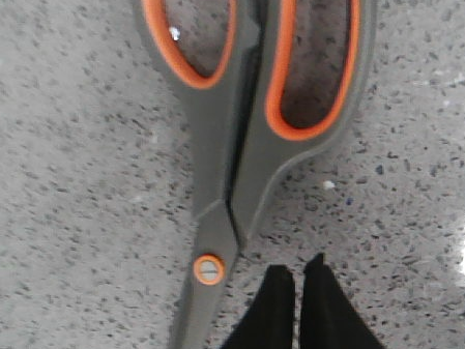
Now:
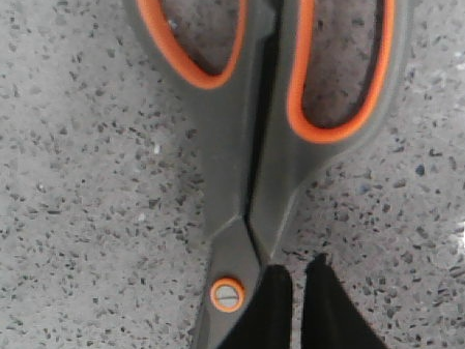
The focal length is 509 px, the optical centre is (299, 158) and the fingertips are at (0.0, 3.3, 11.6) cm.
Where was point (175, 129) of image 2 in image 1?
[171, 123]
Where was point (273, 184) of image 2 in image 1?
[251, 174]
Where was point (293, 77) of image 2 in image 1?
[272, 82]
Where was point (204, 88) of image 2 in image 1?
[197, 88]
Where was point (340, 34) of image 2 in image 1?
[315, 49]
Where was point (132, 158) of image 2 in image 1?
[132, 146]
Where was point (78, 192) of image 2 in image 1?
[85, 173]
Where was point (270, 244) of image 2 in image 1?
[247, 228]
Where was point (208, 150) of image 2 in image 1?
[198, 142]
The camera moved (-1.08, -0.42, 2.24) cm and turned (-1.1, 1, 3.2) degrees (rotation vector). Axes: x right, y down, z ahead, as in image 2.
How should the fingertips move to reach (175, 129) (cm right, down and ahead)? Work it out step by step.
Match in image 1: (171, 123)
Lens distortion: small
Without the rotation = (171, 123) rotated by (1.1, -1, -3.2) degrees = (159, 120)
Disparity in x = 159 - 175 = -16 px
Pixels from centre = 159 - 299 = -140 px
Depth = (focal length × move right - pixels from centre × move ahead) / disparity = (509 × (-1.08) - (-140) × 2.24) / (-16) = (-549.72 - (-313.6)) / (-16) = -236.12 / (-16) = 14.8 cm
Right of the camera = (x - centre x) × depth / focal length = (175 - 299) × 14.8 / 509 = -3.6 cm
Down from the camera = (y - centre y) × depth / focal length = (129 - 158) × 14.8 / 509 = -0.8 cm
From the fingertips = (right, down, depth) - fingertips = (-3.6, -0.8, 14.8) - (0.0, 3.3, 11.6) = (-3.6, -4.1, 3.2) cm
Would the fingertips close on that exact spot? no
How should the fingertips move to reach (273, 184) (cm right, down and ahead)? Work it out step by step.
Match in image 1: (251, 174)
Lens distortion: small
Without the rotation = (251, 174) rotated by (1.1, -1, -3.2) degrees = (243, 167)
Disparity in x = 243 - 273 = -30 px
Pixels from centre = 243 - 299 = -56 px
Depth = (focal length × move right - pixels from centre × move ahead) / disparity = (509 × (-1.08) - (-56) × 2.24) / (-30) = (-549.72 - (-125.44)) / (-30) = -424.28 / (-30) = 14.1 cm
Right of the camera = (x - centre x) × depth / focal length = (273 - 299) × 14.1 / 509 = -0.7 cm
Down from the camera = (y - centre y) × depth / focal length = (184 - 158) × 14.1 / 509 = 0.7 cm
From the fingertips = (right, down, depth) - fingertips = (-0.7, 0.7, 14.1) - (0.0, 3.3, 11.6) = (-0.7, -2.6, 2.5) cm
Would the fingertips close on that exact spot? no
